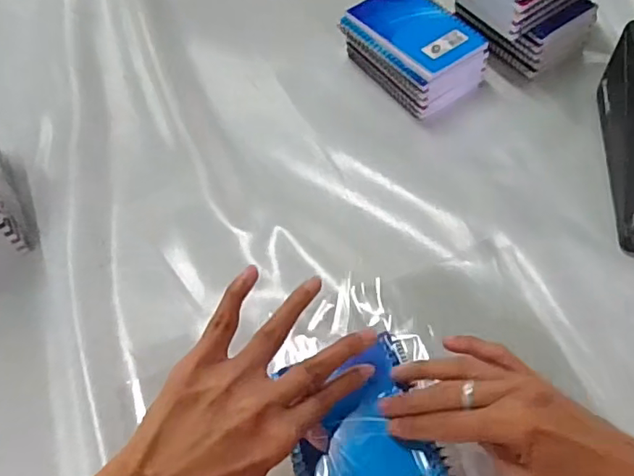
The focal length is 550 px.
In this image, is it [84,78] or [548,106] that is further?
[84,78]

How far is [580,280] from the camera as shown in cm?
45.4

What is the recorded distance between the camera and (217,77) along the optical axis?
1.985 feet

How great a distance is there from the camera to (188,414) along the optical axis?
29.4 centimetres

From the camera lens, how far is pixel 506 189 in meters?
0.502

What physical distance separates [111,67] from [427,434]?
1.649 feet

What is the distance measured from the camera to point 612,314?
43.6cm

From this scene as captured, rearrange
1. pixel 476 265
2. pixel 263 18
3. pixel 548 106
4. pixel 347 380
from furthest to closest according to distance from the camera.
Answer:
pixel 263 18 → pixel 548 106 → pixel 476 265 → pixel 347 380

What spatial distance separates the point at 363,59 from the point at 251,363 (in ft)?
1.305

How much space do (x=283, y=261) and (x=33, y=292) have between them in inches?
8.58

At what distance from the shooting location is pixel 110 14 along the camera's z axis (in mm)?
680

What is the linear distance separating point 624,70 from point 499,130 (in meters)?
0.126

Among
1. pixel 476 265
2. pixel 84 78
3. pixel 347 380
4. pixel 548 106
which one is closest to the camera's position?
pixel 347 380

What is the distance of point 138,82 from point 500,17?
0.379 metres

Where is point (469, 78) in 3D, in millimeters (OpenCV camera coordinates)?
(158, -164, 559)

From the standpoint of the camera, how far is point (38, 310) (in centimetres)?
49.4

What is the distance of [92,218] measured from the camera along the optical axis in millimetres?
523

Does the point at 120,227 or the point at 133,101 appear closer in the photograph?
the point at 120,227

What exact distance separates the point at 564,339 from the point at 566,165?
0.604 feet

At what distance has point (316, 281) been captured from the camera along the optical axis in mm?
349

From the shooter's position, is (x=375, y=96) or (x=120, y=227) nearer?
(x=120, y=227)

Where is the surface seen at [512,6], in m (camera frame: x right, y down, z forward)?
(0.188, -0.223, 0.516)

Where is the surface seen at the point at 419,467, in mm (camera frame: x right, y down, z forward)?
(64, 141, 333)
